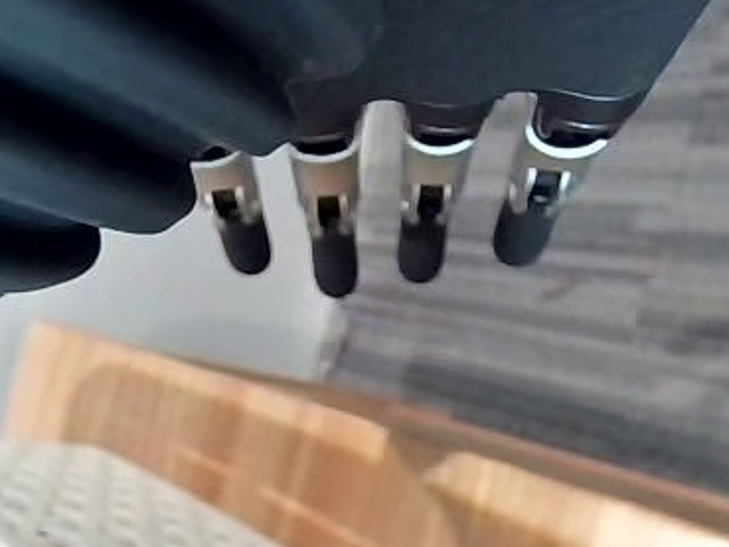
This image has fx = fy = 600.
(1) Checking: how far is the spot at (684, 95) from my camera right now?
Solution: 53.4 cm
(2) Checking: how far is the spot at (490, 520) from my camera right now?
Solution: 17.3 cm
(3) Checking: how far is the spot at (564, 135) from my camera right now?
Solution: 13.4 cm
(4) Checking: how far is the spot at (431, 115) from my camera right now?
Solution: 13.5 cm
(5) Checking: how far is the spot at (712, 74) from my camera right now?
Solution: 52.4 cm
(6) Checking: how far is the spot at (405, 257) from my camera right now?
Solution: 18.7 cm
